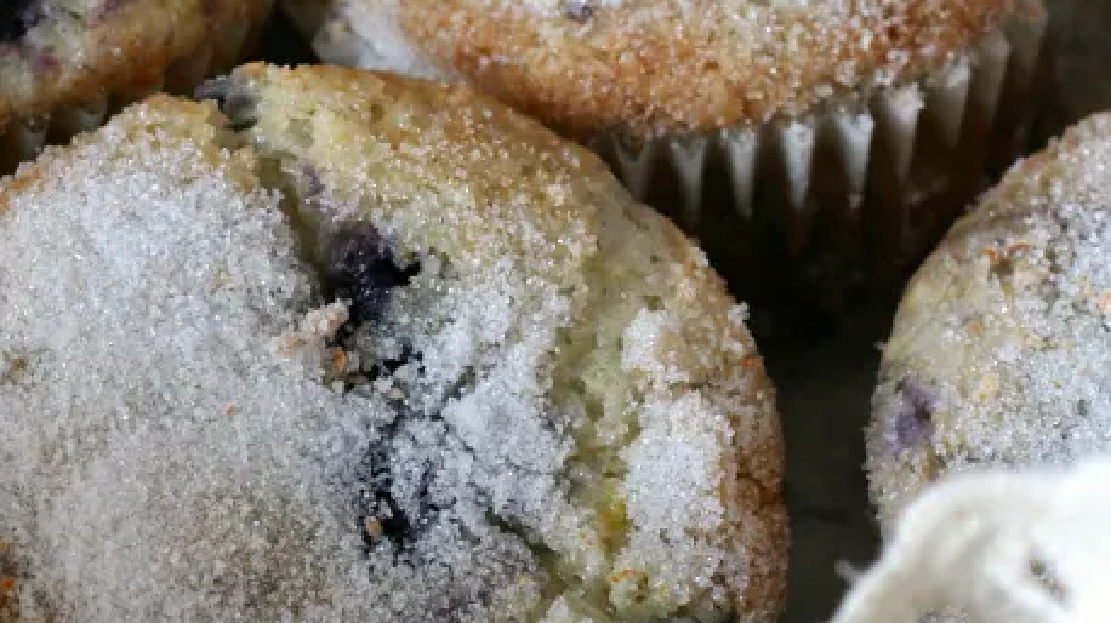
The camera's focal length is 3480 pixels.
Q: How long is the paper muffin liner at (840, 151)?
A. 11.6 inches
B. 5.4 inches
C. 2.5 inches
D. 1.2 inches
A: C.
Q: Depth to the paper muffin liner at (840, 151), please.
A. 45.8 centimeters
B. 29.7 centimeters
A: B.
